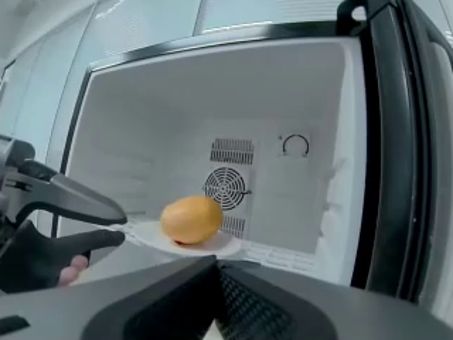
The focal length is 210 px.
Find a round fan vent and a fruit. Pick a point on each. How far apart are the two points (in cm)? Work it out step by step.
Round fan vent: pixel (224, 184), depth ≈ 39.1 cm
Fruit: pixel (190, 220), depth ≈ 24.6 cm
Gap in the image plane ≈ 5.1 cm
Depth gap = 39.1 - 24.6 = 14.5 cm
Straight-line distance = √(gap in the image plane² + depth gap²) = √(5.1² + 14.5²) = 15.4 cm
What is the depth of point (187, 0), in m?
0.963
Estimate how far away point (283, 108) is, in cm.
31.4
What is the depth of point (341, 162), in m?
0.176
